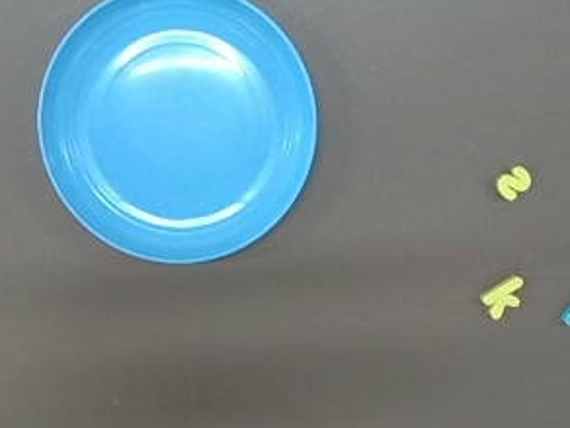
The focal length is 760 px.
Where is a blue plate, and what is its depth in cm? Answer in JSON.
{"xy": [176, 96], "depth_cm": 55.1}
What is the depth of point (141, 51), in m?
0.54
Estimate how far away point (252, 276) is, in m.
0.58
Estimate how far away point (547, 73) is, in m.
0.55
